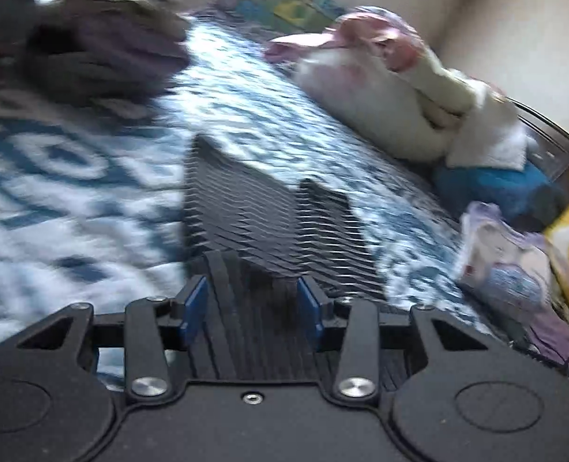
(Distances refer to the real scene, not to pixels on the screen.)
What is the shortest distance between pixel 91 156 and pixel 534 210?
115.3cm

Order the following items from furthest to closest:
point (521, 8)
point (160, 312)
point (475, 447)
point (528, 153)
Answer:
point (521, 8) → point (528, 153) → point (160, 312) → point (475, 447)

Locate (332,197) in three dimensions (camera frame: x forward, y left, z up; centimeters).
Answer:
(46.3, -6.5, 4.4)

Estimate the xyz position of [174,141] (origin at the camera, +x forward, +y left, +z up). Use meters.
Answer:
(0.384, 0.128, 0.104)

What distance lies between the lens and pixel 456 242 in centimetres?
80.7

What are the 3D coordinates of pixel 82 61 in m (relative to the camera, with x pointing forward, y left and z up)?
(0.302, 0.217, 0.182)

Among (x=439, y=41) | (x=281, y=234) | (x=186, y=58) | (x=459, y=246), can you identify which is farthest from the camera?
(x=439, y=41)

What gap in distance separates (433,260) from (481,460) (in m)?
0.633

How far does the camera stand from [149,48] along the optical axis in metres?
0.369

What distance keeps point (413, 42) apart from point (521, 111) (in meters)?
0.849

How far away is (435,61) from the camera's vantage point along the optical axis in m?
0.908

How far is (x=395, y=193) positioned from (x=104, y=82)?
25.79 inches

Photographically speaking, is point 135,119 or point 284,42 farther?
point 284,42

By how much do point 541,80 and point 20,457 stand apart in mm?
1960

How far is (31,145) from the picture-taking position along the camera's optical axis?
23.8cm

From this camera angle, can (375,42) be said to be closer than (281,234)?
No

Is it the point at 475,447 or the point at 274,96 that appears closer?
the point at 475,447

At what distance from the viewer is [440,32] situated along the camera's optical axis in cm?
192.0

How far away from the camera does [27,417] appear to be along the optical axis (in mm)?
44

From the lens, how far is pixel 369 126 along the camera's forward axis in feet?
3.449

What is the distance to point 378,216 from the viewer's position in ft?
1.998

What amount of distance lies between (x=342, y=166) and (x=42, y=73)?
1.823 ft

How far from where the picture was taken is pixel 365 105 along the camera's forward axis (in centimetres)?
101.9
